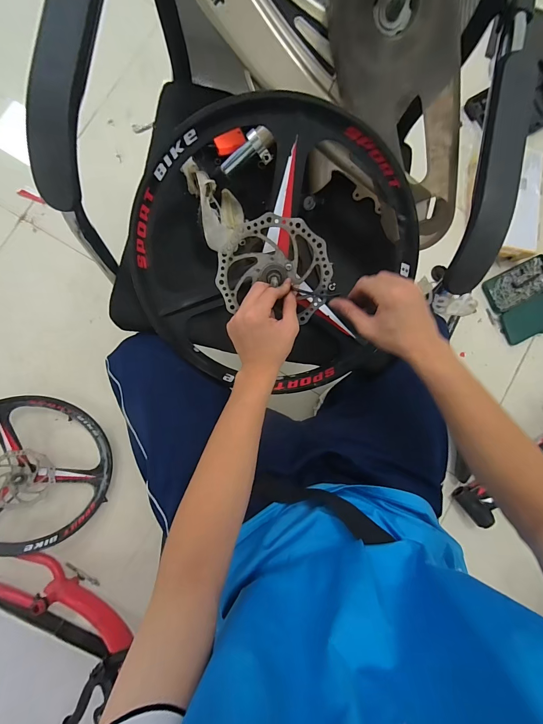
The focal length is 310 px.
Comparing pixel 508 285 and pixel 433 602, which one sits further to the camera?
pixel 508 285

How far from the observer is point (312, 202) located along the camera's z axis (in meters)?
0.515

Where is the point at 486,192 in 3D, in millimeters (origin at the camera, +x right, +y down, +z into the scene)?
(248, -195, 360)

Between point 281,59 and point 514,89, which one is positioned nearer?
point 514,89

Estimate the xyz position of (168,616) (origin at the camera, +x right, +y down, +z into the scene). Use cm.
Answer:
(-8.6, 21.3, 26.1)

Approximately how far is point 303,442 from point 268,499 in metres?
0.104

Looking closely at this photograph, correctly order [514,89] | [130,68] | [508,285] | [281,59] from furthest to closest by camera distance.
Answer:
[508,285]
[130,68]
[281,59]
[514,89]

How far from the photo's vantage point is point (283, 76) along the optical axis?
405 millimetres

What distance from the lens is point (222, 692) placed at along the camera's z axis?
0.703ft

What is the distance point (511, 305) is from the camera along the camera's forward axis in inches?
41.96

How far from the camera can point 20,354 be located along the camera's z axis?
0.923 m

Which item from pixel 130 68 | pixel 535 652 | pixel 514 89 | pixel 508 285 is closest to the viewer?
pixel 535 652

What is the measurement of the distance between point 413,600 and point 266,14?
652 mm

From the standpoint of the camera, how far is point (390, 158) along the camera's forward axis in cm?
39.8

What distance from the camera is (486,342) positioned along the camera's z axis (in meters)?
1.071

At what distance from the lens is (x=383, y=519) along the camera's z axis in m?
0.416

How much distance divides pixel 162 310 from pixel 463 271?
42.3 cm

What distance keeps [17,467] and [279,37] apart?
3.448 ft

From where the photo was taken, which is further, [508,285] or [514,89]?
[508,285]

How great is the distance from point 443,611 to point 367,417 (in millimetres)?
283

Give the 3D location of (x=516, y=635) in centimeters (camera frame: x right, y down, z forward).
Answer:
(16.7, 18.6, 21.2)

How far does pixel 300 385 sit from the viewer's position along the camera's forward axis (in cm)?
54.7

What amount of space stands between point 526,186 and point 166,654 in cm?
146.3
